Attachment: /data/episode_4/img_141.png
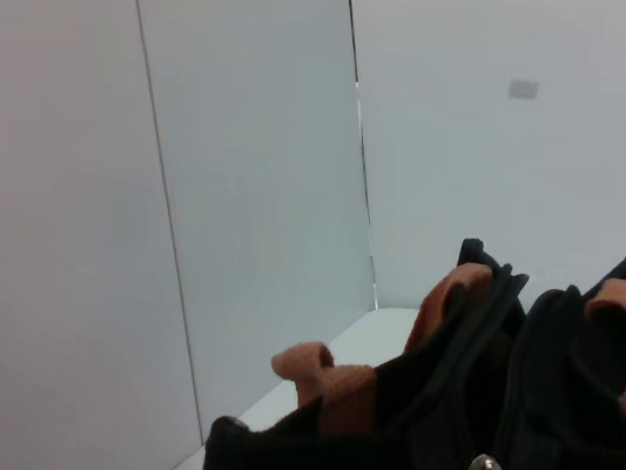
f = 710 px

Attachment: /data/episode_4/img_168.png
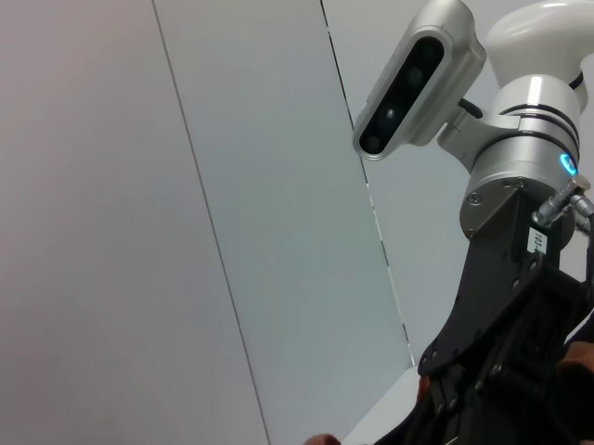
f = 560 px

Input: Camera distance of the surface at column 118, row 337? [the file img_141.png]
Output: ~507 mm
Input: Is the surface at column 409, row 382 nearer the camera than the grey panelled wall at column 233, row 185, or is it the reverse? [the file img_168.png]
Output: the grey panelled wall at column 233, row 185
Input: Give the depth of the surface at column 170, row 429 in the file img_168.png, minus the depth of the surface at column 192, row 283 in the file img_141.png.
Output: -102 mm
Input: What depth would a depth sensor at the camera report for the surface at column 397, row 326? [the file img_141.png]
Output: ~868 mm
